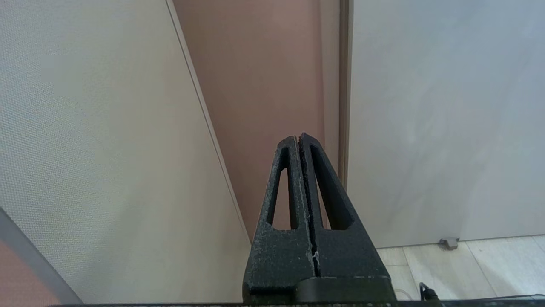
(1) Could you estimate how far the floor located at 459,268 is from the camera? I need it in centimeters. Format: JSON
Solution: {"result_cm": 74.9}
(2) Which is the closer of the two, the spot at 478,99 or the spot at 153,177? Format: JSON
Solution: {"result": "spot at 153,177"}
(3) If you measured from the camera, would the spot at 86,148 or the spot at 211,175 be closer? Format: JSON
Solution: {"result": "spot at 86,148"}
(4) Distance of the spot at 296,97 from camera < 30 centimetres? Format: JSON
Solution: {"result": false}
